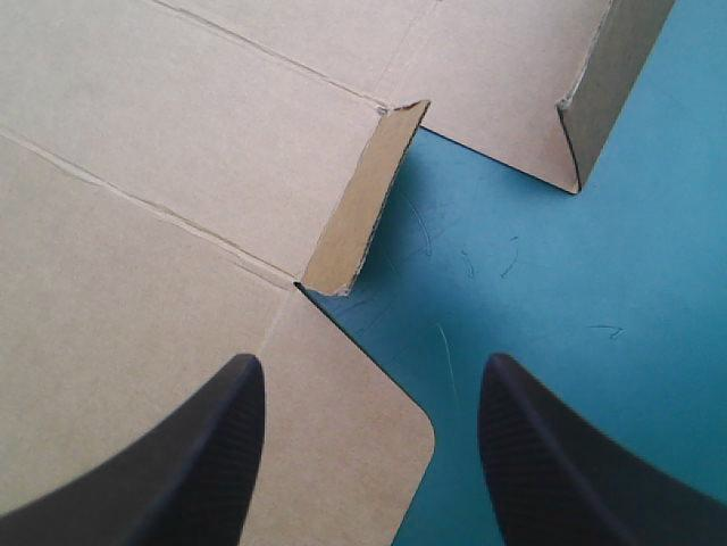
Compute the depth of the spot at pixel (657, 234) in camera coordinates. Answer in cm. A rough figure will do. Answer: 27
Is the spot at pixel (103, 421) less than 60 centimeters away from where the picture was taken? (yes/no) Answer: Yes
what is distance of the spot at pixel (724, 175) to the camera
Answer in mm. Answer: 264
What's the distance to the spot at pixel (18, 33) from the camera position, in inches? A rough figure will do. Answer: 12
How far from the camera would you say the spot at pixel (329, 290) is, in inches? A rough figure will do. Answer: 9
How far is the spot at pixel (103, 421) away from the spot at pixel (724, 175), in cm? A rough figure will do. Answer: 33
